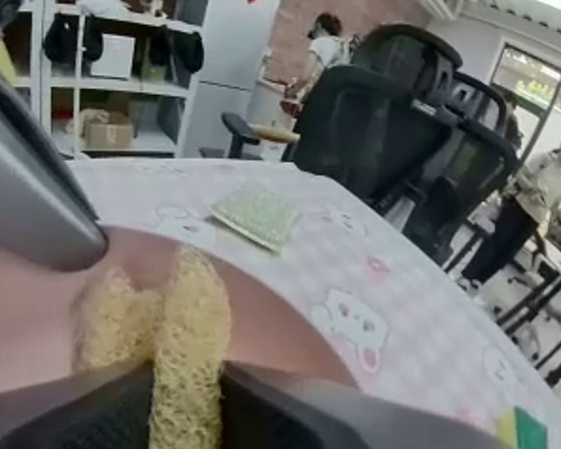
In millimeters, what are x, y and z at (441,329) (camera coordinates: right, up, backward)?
(187, -115, -314)

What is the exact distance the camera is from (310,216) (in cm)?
40.7

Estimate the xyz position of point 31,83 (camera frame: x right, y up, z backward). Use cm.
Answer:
(-129.3, 80.0, -104.0)

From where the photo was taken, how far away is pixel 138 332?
105 millimetres

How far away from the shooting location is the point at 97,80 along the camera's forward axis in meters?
1.301

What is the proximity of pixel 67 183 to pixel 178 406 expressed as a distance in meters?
0.110

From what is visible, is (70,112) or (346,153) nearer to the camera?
(346,153)

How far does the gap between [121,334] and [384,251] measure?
0.372m

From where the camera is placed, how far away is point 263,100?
2.429 meters

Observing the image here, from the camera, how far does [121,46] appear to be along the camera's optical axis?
1315 millimetres

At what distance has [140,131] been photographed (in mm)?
1989

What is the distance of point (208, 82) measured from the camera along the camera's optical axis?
185.9 centimetres

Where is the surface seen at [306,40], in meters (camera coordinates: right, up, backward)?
(0.382, 1.973, -2.852)

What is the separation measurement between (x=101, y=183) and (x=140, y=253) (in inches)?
8.57

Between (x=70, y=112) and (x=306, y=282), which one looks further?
(x=70, y=112)

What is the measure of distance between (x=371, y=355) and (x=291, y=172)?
362 mm

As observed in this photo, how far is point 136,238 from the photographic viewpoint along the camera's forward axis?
0.115m

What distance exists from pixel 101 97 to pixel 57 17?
652mm

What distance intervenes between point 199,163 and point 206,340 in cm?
36.7

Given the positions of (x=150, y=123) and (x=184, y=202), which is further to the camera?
(x=150, y=123)

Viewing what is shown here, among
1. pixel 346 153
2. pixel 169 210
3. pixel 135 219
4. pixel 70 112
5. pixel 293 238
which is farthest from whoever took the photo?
pixel 70 112

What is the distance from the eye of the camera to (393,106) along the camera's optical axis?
2.254 ft

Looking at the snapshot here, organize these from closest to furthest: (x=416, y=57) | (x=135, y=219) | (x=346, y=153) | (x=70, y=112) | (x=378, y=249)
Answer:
(x=135, y=219)
(x=378, y=249)
(x=416, y=57)
(x=346, y=153)
(x=70, y=112)
